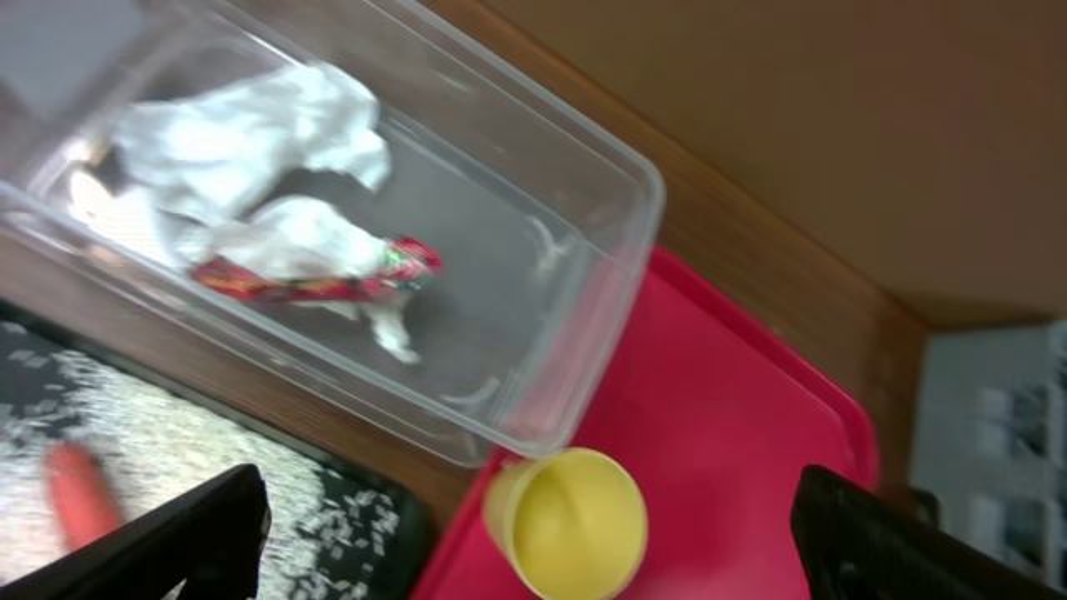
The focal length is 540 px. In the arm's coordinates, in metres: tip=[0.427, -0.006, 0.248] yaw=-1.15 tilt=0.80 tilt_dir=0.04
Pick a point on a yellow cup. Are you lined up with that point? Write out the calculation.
Yellow cup: pixel (564, 514)
Where the gripper would land if lowered straight down: (377, 463)
Error right in the image ~ 0.109 m
Error up in the image ~ -0.028 m
Image right, in the arm's axes = (cos(yaw), sin(yaw)) = (cos(-1.15), sin(-1.15)) = (0.408, -0.913)
Image up, in the arm's axes = (-sin(yaw), cos(yaw)) = (0.913, 0.408)
Move = error right * image right + error up * image up = 0.109 * (0.408, -0.913) + (-0.028) * (0.913, 0.408) = (0.019, -0.111) m
Target = tip + move = (0.427, -0.006) + (0.019, -0.111) = (0.446, -0.117) m
Distance to move = sqrt(0.019**2 + (-0.111)**2) = 0.113 m
Lined up (within 0.02 m)? 0.113 >= 0.02, so no
